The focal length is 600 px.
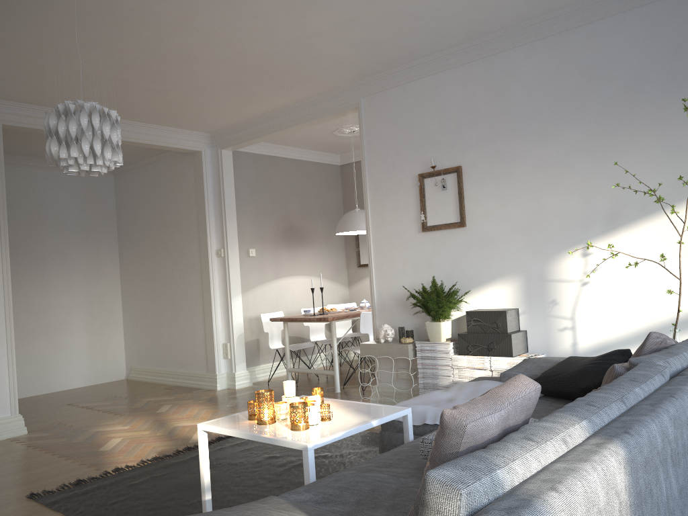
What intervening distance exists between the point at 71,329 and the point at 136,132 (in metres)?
2.83

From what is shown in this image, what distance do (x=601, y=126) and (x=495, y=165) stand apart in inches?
30.3

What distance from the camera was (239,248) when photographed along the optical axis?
22.4ft

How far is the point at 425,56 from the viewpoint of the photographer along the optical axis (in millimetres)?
4601

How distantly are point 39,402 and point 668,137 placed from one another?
251 inches

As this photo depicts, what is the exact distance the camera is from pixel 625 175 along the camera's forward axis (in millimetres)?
3777

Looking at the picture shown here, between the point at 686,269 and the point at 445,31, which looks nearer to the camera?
the point at 686,269

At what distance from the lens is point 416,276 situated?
4858mm

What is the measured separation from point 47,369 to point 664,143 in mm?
6747

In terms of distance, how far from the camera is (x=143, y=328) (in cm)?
747

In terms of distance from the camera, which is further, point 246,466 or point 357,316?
point 357,316

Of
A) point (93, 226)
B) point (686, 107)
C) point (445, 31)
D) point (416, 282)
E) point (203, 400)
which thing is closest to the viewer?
point (686, 107)

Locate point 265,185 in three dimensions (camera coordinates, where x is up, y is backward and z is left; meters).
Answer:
(0.98, -7.17, 0.94)

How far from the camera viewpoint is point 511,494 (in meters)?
1.12

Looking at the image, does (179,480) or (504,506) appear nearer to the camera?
(504,506)

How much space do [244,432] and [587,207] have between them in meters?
2.71

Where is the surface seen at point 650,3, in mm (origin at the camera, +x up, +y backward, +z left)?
(1616, -3642, -1871)

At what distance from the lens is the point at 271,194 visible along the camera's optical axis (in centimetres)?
723

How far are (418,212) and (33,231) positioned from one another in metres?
4.82

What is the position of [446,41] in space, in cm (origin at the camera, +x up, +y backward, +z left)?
(164, -435, -75)

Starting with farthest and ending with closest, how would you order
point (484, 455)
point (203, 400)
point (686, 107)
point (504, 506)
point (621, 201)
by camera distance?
point (203, 400), point (621, 201), point (686, 107), point (484, 455), point (504, 506)

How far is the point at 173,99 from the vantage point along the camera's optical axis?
206 inches

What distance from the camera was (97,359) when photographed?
24.7 feet
